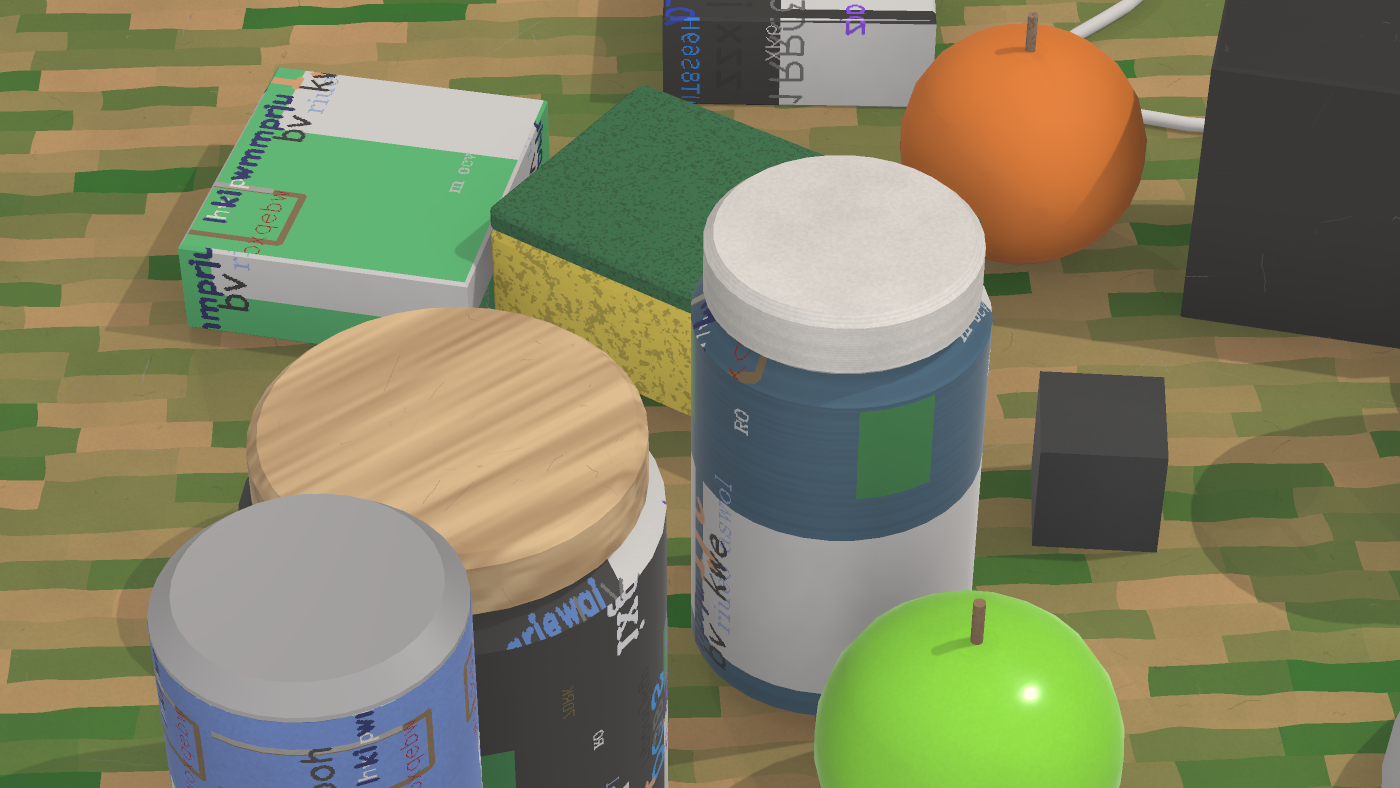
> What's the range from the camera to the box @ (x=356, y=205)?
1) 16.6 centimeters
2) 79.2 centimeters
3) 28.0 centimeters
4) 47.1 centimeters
2
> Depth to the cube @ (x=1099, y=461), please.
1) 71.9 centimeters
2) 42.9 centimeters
1
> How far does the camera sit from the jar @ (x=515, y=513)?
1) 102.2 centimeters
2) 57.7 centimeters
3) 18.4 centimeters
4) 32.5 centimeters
2
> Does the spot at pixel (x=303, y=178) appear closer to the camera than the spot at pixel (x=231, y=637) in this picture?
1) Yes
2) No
2
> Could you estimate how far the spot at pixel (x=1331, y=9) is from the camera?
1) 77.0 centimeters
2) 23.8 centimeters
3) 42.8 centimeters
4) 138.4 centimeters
1
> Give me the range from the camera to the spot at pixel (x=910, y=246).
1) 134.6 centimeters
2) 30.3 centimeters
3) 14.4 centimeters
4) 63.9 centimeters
4
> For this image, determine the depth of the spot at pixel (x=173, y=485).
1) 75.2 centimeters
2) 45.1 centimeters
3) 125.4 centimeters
1
